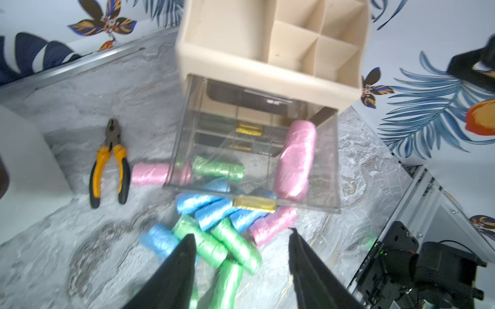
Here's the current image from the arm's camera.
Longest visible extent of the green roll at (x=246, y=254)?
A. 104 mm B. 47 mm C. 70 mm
A. 104 mm
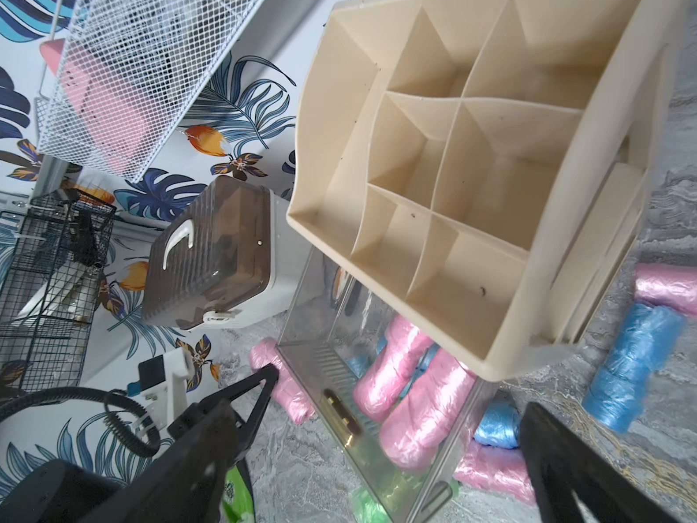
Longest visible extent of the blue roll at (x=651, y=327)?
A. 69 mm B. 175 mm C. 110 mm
C. 110 mm
